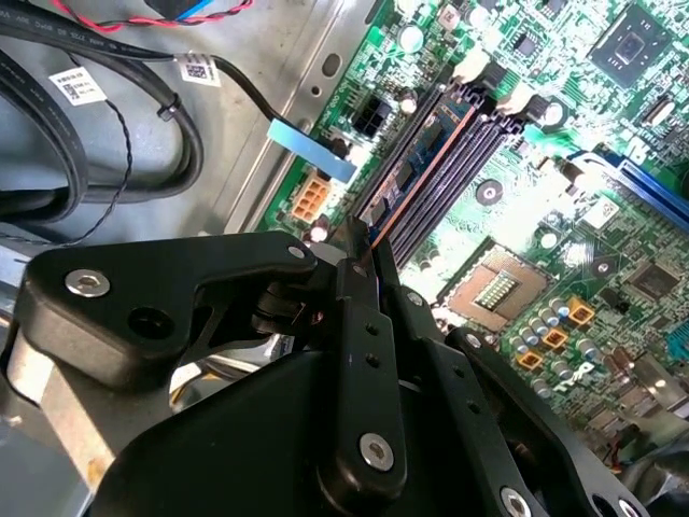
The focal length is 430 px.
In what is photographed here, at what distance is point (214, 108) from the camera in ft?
0.59

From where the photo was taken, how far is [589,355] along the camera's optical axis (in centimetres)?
22.8

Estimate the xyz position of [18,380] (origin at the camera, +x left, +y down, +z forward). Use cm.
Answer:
(5.4, 2.0, 7.0)

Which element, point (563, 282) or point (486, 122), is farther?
point (563, 282)

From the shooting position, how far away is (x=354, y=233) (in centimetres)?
14.5

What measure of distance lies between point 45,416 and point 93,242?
0.16 m

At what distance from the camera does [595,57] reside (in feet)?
0.53

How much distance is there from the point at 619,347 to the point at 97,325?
0.856 ft

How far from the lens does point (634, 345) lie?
9.29 inches

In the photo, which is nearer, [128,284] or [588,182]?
[128,284]

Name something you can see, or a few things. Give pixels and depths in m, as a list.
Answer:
- ram [424, 168]: 0.170 m

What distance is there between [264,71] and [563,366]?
21.8 cm

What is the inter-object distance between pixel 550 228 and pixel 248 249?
0.15 metres

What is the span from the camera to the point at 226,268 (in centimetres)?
9.0

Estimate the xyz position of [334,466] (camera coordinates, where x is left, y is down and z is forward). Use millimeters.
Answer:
(1, 29, 59)

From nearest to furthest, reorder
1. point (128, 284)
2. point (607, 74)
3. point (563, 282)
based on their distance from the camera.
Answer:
point (128, 284) → point (607, 74) → point (563, 282)

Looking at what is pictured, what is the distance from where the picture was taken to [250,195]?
197mm

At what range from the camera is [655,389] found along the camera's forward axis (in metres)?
0.23
